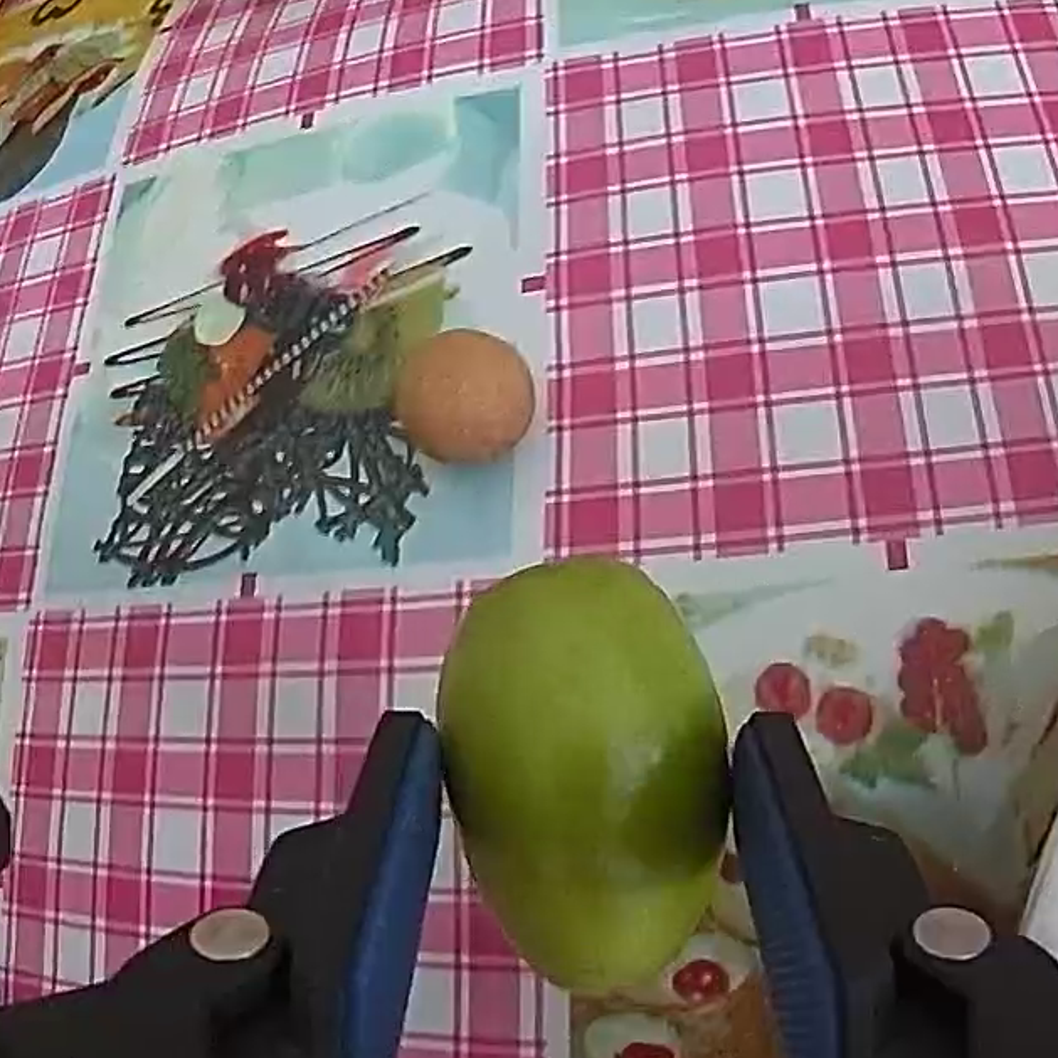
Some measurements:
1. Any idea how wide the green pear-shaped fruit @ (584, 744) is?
1.2 inches
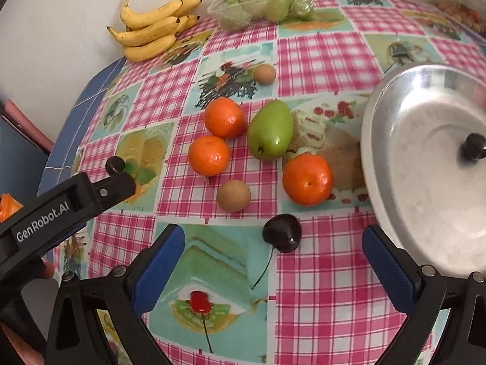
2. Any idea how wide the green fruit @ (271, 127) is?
1.4 inches
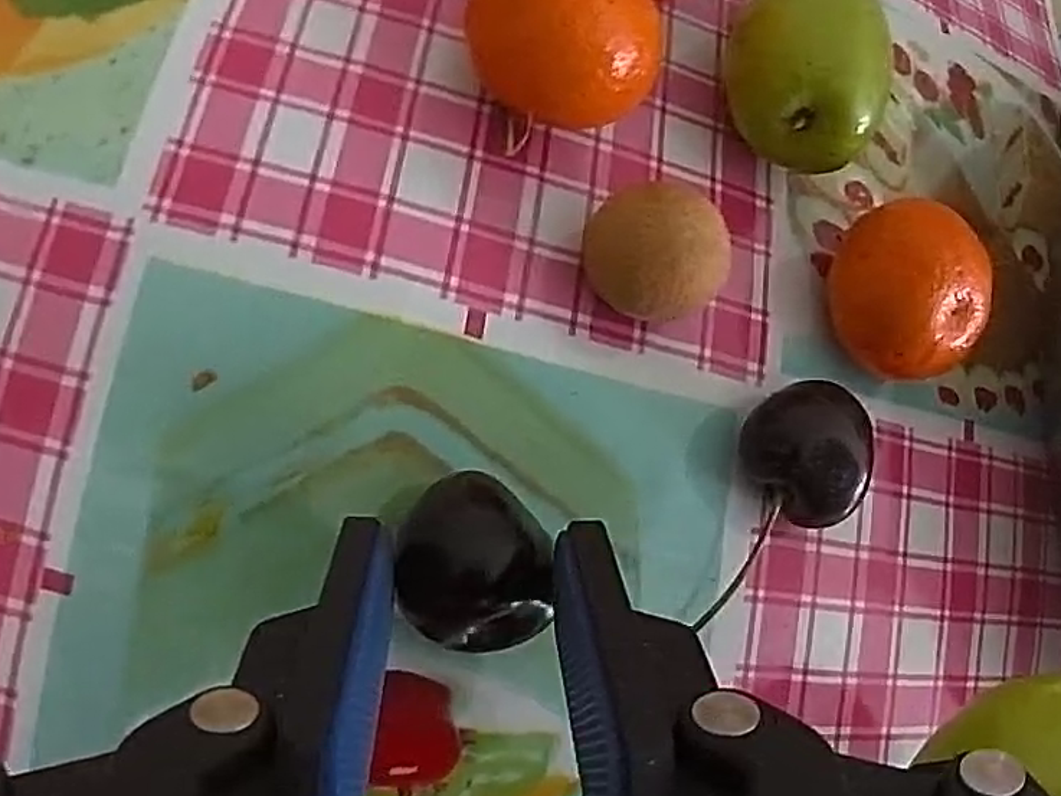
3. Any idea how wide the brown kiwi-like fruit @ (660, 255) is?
1.0 inches
